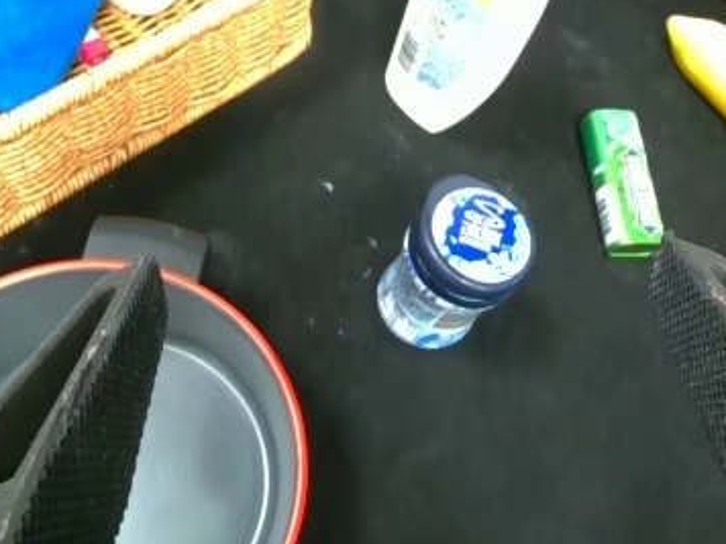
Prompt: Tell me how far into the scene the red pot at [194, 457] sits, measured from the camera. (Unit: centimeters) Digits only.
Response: 27.4

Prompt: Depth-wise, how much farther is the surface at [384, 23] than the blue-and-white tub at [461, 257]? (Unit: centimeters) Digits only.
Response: 13.7

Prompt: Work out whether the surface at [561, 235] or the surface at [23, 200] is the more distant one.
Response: surface at [561, 235]

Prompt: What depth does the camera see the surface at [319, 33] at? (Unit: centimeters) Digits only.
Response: 36.9

